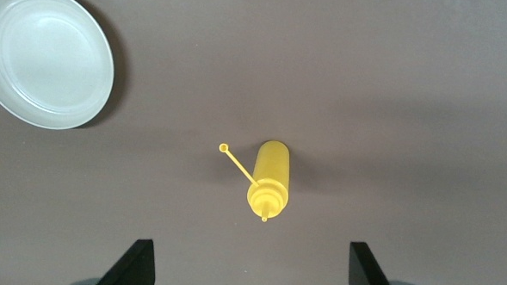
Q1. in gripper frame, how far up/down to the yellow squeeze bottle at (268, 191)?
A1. 3.5 cm down

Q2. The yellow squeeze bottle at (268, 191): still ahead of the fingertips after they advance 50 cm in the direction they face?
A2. No

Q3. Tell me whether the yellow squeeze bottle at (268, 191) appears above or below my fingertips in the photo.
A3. Above

